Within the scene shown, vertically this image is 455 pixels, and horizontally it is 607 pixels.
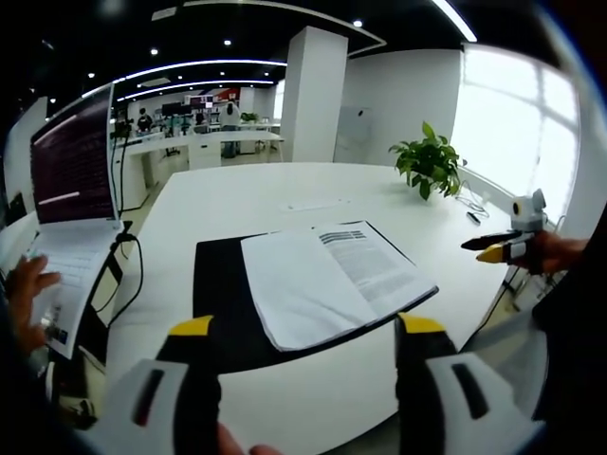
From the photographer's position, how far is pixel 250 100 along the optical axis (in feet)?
20.848

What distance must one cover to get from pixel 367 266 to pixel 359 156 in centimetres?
328.6

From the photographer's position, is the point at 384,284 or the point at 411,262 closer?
the point at 384,284

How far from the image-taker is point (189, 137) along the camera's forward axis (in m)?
2.258

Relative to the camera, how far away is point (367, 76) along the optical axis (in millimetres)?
2653

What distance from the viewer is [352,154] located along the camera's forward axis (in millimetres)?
3457

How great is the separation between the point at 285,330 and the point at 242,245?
242 mm

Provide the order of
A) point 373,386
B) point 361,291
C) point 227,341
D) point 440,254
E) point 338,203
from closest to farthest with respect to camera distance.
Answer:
point 373,386, point 227,341, point 361,291, point 440,254, point 338,203

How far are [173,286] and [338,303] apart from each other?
0.318 meters

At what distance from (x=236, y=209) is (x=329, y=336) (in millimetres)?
480

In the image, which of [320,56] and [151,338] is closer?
[151,338]

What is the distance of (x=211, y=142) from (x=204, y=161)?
0.241 metres

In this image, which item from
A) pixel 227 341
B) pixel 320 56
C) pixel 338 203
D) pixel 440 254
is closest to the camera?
pixel 227 341

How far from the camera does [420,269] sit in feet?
1.420

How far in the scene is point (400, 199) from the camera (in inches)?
33.51

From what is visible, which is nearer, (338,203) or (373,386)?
(373,386)

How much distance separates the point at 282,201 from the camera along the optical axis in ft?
2.246

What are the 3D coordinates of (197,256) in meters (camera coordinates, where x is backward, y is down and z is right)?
(-0.402, 0.065, -0.245)

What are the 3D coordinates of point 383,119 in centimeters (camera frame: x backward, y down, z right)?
(-264.4, -169.3, 121.6)

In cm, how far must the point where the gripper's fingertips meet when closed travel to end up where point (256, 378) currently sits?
18.8

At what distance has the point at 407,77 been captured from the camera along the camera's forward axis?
202.7 cm

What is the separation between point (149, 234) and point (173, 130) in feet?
18.051

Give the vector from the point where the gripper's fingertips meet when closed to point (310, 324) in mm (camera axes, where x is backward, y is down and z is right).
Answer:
(-176, 95, 4)

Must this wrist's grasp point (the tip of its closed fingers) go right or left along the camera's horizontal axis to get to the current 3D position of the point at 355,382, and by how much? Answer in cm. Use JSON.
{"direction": "right", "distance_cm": 6.5}

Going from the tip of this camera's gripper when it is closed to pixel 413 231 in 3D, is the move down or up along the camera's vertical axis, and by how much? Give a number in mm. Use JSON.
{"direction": "up", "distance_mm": 45}

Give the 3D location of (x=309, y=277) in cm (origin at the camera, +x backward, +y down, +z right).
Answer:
(-38.3, 9.7, 0.7)

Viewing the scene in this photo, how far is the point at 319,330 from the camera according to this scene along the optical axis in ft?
0.932
